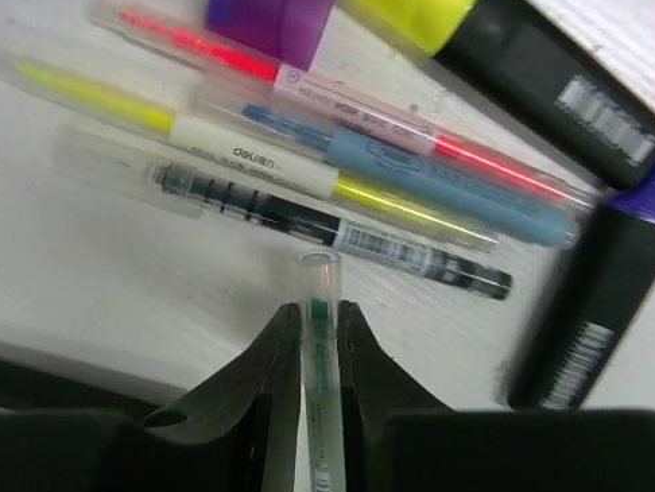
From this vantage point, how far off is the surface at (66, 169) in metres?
0.158 metres
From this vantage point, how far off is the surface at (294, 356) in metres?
0.111 metres
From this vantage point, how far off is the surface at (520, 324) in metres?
0.176 metres
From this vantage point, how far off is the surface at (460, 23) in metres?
0.137 metres
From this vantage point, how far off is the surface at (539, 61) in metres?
0.142 metres
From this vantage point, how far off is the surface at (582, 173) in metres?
0.164 metres
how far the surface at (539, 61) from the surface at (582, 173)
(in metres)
0.041 metres
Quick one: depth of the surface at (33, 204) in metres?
0.160 metres
